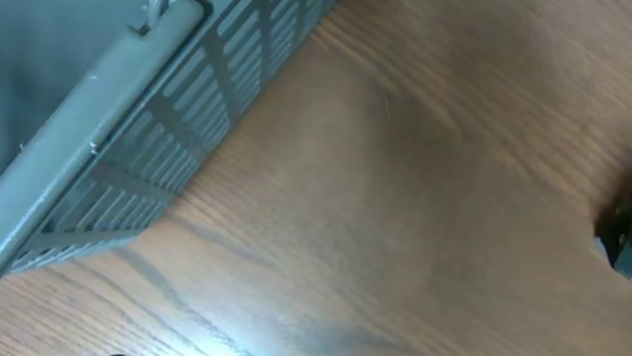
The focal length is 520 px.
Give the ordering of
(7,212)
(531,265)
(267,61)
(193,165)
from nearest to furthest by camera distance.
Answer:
(7,212) < (267,61) < (193,165) < (531,265)

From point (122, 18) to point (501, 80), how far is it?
33.1 cm

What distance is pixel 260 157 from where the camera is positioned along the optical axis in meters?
0.452

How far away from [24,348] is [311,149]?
271 mm

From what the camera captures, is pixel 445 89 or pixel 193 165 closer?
pixel 193 165

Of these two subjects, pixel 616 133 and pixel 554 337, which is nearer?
pixel 554 337

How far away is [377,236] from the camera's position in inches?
17.38

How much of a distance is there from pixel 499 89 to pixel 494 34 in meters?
0.053

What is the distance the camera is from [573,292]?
17.08 inches

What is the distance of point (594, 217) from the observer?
1.462ft

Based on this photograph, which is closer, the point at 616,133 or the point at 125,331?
the point at 125,331

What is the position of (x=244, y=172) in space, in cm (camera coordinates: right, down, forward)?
(-5.8, -0.4, 44.9)

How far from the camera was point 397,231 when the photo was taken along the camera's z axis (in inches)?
17.41

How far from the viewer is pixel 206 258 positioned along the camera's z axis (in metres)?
0.437

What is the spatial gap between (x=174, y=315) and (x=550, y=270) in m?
0.322

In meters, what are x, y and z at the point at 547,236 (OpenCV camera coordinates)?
(0.208, 0.052, 0.442)

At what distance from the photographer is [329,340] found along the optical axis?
0.427 meters

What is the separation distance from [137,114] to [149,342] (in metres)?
0.268

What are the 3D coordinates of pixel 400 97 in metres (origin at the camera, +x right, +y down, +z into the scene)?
(0.076, -0.072, 0.462)

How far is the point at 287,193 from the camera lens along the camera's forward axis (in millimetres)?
447

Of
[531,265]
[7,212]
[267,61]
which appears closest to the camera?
[7,212]

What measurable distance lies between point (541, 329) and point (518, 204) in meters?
0.112

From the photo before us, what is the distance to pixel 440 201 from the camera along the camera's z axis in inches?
17.59
